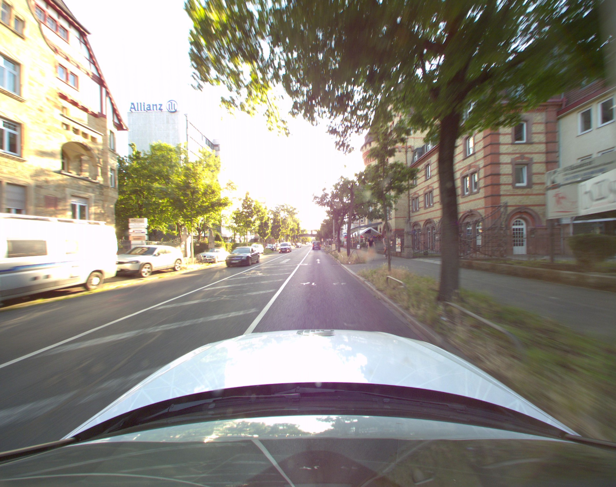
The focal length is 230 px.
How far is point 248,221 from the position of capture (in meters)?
29.9

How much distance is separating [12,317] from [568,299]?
394 inches

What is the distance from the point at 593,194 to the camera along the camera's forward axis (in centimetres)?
649

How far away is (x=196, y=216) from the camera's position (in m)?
16.6

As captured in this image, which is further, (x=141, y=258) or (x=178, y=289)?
(x=141, y=258)

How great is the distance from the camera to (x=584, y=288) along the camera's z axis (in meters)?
5.74

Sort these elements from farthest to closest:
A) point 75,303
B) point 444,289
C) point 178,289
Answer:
point 178,289 > point 75,303 > point 444,289

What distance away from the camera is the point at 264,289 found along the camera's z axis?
24.8 ft

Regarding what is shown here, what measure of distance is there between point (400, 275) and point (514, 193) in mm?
14791

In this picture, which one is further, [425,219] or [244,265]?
[425,219]

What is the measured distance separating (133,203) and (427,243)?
40001 millimetres

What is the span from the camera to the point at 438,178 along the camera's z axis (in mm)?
5054

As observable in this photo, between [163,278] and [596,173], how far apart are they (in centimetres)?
1700

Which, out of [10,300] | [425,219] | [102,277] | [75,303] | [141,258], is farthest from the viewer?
[425,219]

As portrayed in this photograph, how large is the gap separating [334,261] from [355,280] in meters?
10.7

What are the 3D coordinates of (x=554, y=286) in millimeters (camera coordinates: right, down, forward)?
(6354, 1159, 6047)

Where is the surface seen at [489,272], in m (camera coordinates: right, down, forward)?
(6.91, 1.15, 8.97)

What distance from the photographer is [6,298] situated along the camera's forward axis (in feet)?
11.1

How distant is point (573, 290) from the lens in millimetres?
5639

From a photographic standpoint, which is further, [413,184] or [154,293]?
[413,184]

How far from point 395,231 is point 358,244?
7289 millimetres

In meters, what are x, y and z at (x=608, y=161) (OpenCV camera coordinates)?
(8.39, -2.25, 6.52)

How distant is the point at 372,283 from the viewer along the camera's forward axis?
826 centimetres
